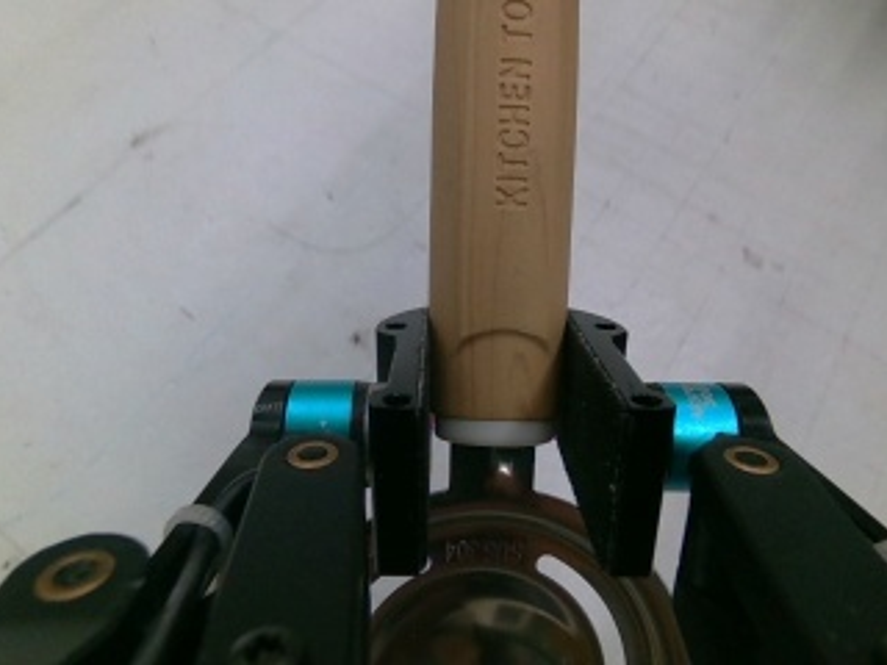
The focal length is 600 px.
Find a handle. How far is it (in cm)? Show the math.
Location: (497, 206)
Edges: (430, 221), (568, 224)
Span in the image = √((568 − 430)² + (224 − 221)²) = 138 px
Physical span ≈ 2.2 cm
Depth = focal length × physical span ÷ span in the image = 600 × 2.2 ÷ 138 = 9.6 cm
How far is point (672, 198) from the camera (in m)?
0.229
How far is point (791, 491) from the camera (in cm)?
6.5
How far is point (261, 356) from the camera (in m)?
0.191
